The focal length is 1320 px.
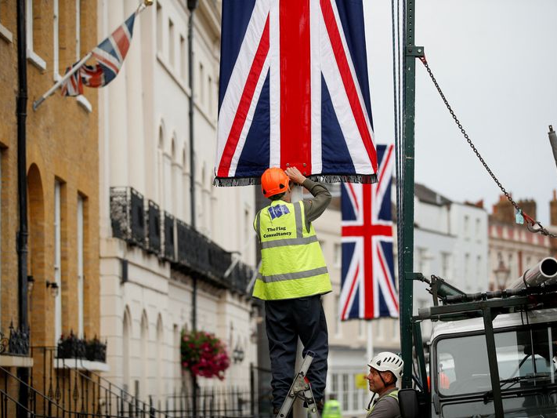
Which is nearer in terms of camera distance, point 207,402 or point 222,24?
point 222,24

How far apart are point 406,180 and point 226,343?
30.8 metres

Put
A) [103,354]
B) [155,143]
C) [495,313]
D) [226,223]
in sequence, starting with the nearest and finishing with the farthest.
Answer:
1. [495,313]
2. [103,354]
3. [155,143]
4. [226,223]

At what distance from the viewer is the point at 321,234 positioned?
7380 centimetres

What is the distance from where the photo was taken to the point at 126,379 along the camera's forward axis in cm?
2708

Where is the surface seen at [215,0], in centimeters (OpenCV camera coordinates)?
(-203, -665, 4208)

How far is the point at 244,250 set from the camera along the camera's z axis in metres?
46.5

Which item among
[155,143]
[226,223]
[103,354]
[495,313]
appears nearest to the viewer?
[495,313]

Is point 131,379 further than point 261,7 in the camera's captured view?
Yes

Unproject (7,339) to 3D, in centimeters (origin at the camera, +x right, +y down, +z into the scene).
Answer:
(-358, 173, 1741)

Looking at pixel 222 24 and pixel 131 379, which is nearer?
pixel 222 24

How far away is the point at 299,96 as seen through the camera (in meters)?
11.4

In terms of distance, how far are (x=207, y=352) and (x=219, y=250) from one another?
19.2 feet

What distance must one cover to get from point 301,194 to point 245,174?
62 centimetres

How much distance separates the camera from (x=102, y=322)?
84.5 feet

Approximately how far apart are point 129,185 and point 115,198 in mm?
1777

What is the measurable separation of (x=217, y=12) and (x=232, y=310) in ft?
31.2

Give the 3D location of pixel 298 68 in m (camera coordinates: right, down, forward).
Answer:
(0.18, -1.22, 11.49)

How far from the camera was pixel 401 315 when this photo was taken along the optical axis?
1069 cm

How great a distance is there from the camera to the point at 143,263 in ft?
94.2

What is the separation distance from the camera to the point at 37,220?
2041 centimetres

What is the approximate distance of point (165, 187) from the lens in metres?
33.1

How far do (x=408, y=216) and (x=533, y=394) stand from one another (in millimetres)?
1716
